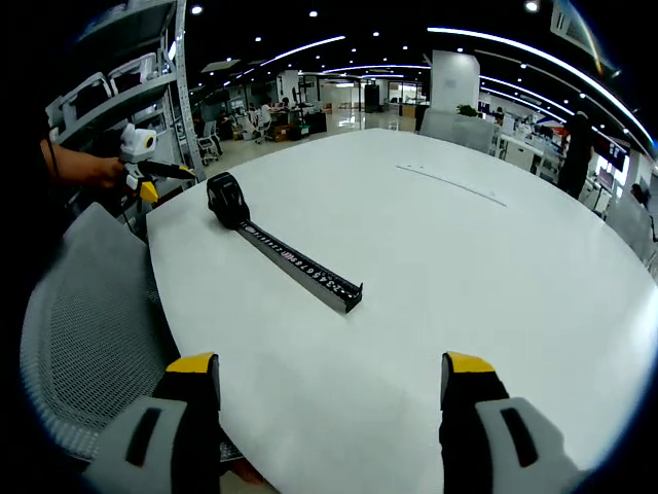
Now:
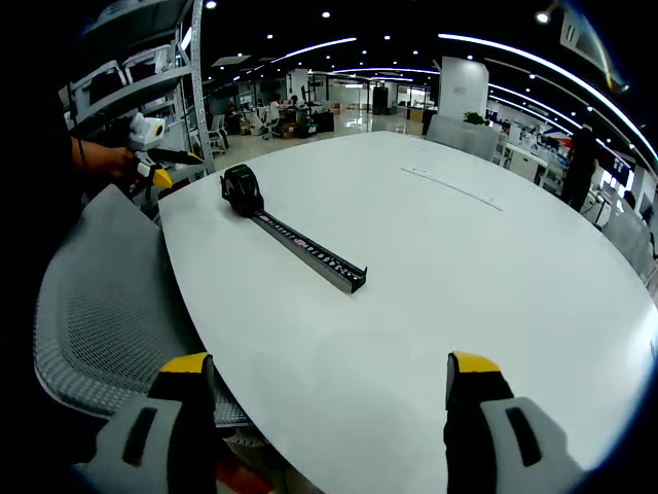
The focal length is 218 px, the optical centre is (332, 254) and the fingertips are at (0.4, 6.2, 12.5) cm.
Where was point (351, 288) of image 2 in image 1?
[345, 308]
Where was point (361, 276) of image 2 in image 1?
[356, 293]
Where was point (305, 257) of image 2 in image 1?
[295, 273]
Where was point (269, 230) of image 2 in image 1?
[256, 242]
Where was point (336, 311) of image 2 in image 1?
[329, 333]
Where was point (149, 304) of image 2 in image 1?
[133, 332]
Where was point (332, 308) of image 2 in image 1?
[325, 330]
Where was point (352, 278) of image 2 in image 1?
[346, 296]
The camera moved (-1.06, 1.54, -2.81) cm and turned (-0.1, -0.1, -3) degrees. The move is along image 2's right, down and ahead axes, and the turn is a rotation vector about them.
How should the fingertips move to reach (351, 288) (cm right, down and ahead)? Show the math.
Same point in image 1: (345, 308)
Lens distortion: small
With the camera's turn undone = (345, 308) rotated by (0.1, 0.1, 3) degrees = (343, 308)
Shift in y = 308 - 288 = 20 px
Pixels from centre = 308 - 254 = 54 px
Depth = (focal length * move down - pixels from centre * move ahead) / shift = (218 * 1.54 - 54 * (-2.81)) / 20 = (335.72 - (-151.74)) / 20 = 487.46 / 20 = 24.4 cm
Right of the camera = (x - centre x) * depth / focal length = (351 - 332) * 24.4 / 218 = 2.1 cm
Down from the camera = (y - centre y) * depth / focal length = (288 - 254) * 24.4 / 218 = 3.8 cm
Offset = (right, down, depth) - fingertips = (2.1, 3.8, 24.4) - (0.4, 6.2, 12.5) = (1.7, -2.4, 11.9) cm
Is that point where the fingertips would close? no
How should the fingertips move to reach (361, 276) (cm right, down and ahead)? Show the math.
Same point in image 1: (356, 293)
Lens distortion: small
With the camera's turn undone = (356, 293) rotated by (0.1, 0.1, 3) degrees = (354, 294)
Shift in y = 294 - 276 = 18 px
Pixels from centre = 294 - 254 = 40 px
Depth = (focal length * move down - pixels from centre * move ahead) / shift = (218 * 1.54 - 40 * (-2.81)) / 18 = (335.72 - (-112.4)) / 18 = 448.12 / 18 = 24.9 cm
Right of the camera = (x - centre x) * depth / focal length = (361 - 332) * 24.9 / 218 = 3.3 cm
Down from the camera = (y - centre y) * depth / focal length = (276 - 254) * 24.9 / 218 = 2.5 cm
Offset = (right, down, depth) - fingertips = (3.3, 2.5, 24.9) - (0.4, 6.2, 12.5) = (2.9, -3.7, 12.4) cm
Is that point where the fingertips would close? no
